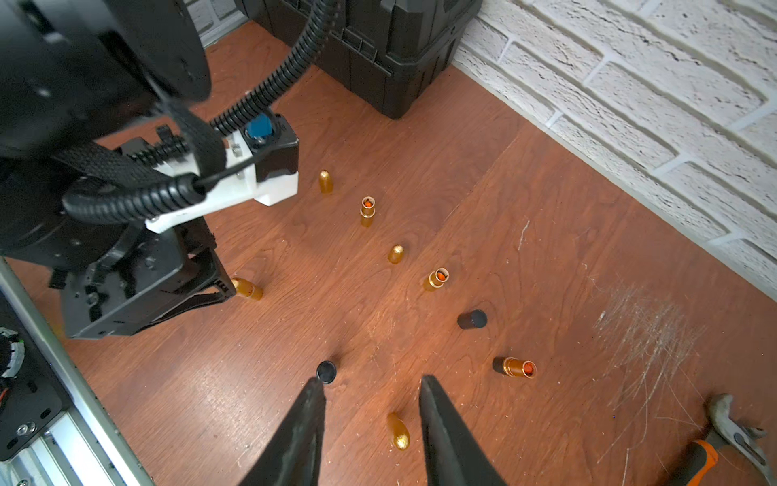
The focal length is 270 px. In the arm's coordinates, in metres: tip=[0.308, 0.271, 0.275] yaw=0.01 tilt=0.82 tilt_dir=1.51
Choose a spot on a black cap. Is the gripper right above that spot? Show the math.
Black cap: at (471, 320)
Going straight down, the gripper lands at: (360, 361)
Error right in the picture ≈ 0.129 m
Error up in the picture ≈ 0.046 m
Picture right, in the arm's axes = (cos(yaw), sin(yaw)) = (cos(0.01), sin(0.01)) = (1.000, 0.010)
Picture up, in the arm's axes = (-sin(yaw), cos(yaw)) = (-0.010, 1.000)
Move = error right × picture right + error up × picture up = 0.129 × (1.000, 0.010) + 0.046 × (-0.010, 1.000) = (0.129, 0.047) m
New position = tip + move = (0.308, 0.271) + (0.129, 0.047) = (0.437, 0.318) m
Distance to move = √(0.129² + 0.047²) = 0.137 m
Lined up (within 0.02 m)? 0.137 ≥ 0.02, so no
